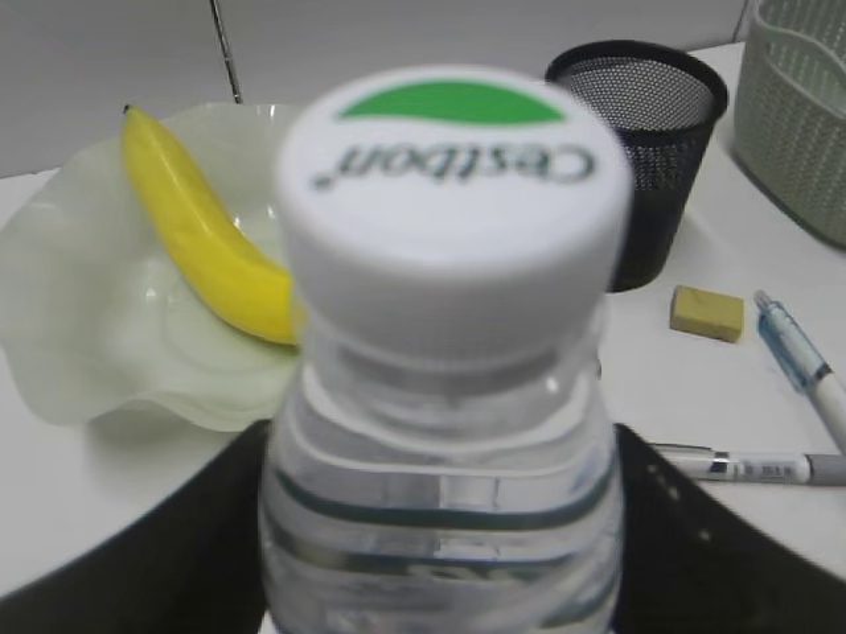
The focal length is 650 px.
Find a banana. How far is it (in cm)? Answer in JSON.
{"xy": [239, 283], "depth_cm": 30.0}
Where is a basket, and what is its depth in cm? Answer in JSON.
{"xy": [791, 91], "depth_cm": 34.3}
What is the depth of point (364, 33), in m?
0.430
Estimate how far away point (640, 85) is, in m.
0.312
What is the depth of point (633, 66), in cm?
31.3
